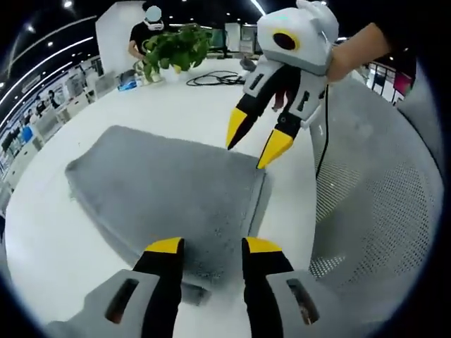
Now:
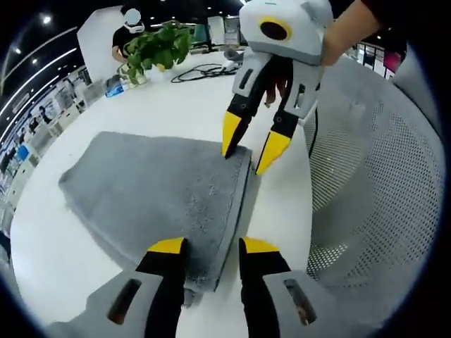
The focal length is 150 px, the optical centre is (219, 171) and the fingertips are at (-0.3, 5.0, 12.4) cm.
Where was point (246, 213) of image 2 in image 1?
[257, 220]
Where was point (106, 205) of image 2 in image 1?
[115, 200]
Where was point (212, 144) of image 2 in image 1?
[224, 151]
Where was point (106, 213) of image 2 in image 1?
[115, 208]
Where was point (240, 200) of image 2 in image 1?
[254, 207]
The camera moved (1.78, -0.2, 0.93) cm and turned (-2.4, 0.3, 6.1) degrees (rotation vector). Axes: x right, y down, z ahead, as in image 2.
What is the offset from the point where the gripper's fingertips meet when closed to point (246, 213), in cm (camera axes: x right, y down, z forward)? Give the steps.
Match in image 1: (257, 220)
Lens distortion: too large to triangulate
Depth by eye: about 15.2 cm
Right of the camera: about 2.8 cm
Down from the camera: about 4.5 cm
Offset = (right, down, depth) - fingertips = (2.8, 4.5, 15.2) - (-0.3, 5.0, 12.4) = (3.1, -0.5, 2.8) cm
Between the fingers? no
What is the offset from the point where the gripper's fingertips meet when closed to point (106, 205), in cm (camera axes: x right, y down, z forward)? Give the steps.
Match in image 1: (115, 200)
Lens distortion: too large to triangulate
Depth by eye: about 14.8 cm
Right of the camera: about -14.5 cm
Down from the camera: about 4.5 cm
Offset = (right, down, depth) - fingertips = (-14.5, 4.5, 14.8) - (-0.3, 5.0, 12.4) = (-14.2, -0.5, 2.4) cm
Between the fingers? no
